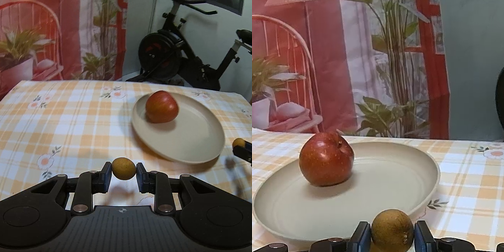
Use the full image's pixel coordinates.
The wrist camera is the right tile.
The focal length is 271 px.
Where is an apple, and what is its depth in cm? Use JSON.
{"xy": [326, 158], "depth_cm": 28.2}
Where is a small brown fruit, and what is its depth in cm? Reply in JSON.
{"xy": [392, 232], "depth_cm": 13.6}
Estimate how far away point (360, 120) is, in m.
0.879
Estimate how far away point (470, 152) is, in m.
0.360
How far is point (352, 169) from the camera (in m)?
0.337
